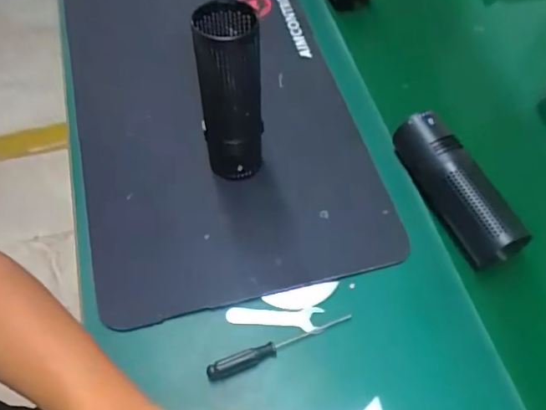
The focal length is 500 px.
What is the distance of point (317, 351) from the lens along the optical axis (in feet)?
1.401

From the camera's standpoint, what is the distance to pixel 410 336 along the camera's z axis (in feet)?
1.432

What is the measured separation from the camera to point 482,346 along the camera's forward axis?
0.429 m

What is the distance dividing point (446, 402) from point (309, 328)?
0.131 meters

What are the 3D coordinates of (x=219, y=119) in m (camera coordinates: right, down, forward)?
(-0.048, -0.077, 0.456)

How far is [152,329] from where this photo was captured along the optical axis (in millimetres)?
427

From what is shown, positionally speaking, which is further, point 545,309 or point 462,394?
point 545,309

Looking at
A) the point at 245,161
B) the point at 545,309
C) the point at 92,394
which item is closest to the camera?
the point at 92,394

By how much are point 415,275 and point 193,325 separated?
20.9 centimetres

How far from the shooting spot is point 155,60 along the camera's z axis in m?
0.687

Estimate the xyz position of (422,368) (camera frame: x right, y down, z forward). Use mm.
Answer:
(130, 142, 426)

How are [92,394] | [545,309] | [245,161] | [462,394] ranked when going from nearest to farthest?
[92,394]
[462,394]
[245,161]
[545,309]

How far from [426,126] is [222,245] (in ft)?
0.816

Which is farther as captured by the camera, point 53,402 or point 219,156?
point 219,156

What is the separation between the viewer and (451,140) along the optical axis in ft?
1.636

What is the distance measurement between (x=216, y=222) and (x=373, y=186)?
0.561 ft

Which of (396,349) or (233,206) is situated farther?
(233,206)

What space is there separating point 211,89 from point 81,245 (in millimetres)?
186

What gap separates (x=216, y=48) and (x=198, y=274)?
0.281m

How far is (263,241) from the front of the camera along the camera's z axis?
0.541 metres

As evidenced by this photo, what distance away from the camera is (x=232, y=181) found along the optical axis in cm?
51.1

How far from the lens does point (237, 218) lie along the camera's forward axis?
0.538m

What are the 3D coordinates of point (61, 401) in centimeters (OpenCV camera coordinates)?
(-14.6, 13.5, 33.7)
